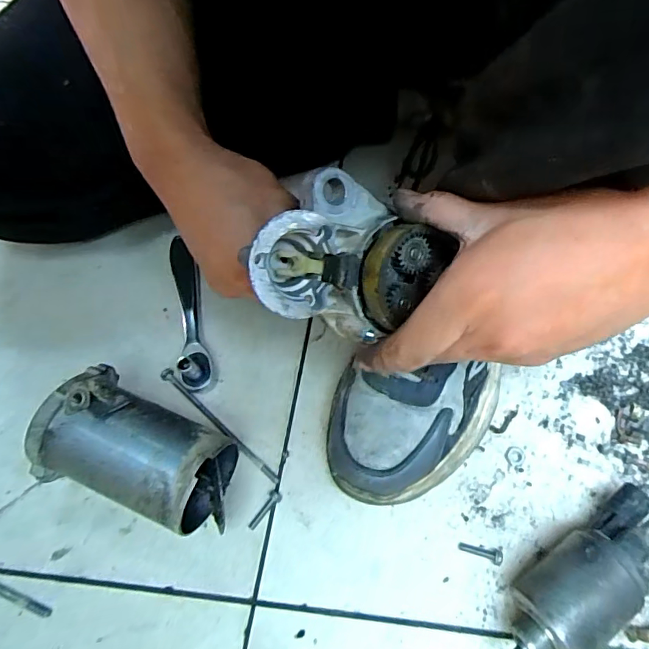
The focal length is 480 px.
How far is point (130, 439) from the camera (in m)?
0.284
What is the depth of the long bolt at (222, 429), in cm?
36.5
